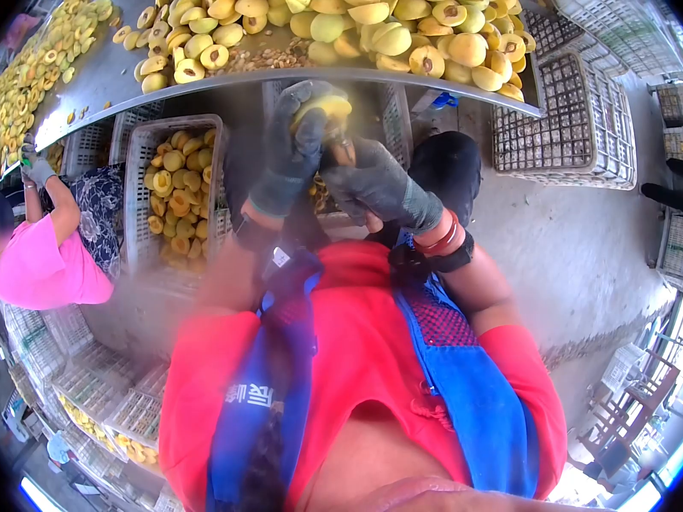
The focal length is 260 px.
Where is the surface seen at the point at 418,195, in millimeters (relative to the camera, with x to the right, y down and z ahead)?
(84, -66, 273)

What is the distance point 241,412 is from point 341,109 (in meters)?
0.281

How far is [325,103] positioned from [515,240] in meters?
1.040

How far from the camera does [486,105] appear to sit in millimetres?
793

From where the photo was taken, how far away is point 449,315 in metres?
0.287

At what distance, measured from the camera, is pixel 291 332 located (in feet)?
0.791

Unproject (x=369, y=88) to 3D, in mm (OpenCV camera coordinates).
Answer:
(93, -561, 751)

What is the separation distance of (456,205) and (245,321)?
0.375m

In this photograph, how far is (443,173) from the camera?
402 mm

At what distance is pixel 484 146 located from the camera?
83.6 cm

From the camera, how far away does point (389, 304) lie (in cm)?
31.2

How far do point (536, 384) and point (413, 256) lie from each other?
227 millimetres

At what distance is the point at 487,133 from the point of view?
2.692 ft

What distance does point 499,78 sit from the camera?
35.4cm

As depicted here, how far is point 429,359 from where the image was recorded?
215mm

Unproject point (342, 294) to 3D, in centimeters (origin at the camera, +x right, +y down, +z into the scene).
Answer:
(0.2, 4.8, 32.9)
